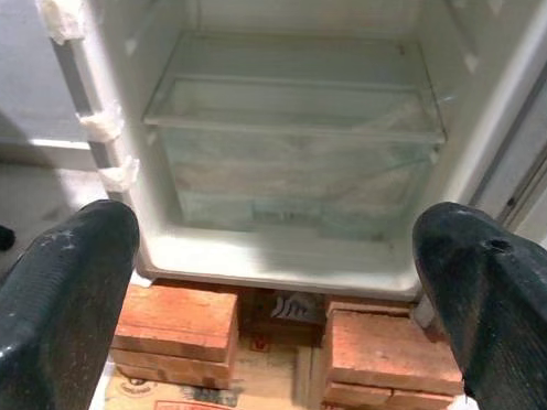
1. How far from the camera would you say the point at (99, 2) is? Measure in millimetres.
Roughly 412 mm
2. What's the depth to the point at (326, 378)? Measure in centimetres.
Roughly 69.1 cm
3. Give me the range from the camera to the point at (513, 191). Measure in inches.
Roughly 17.1 in
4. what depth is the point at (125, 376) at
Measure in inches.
Roughly 31.1 in
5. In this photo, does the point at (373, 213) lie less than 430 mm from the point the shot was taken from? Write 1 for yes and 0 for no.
0
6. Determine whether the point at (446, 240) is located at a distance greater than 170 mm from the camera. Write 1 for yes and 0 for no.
0
